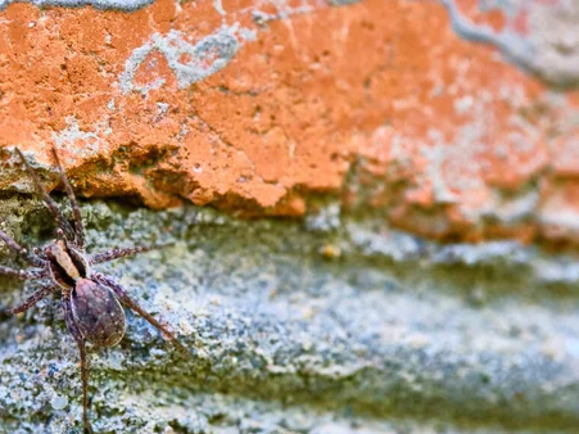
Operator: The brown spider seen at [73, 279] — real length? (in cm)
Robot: About 2.8 cm.
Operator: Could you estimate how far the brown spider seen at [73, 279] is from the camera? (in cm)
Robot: About 10.4 cm.
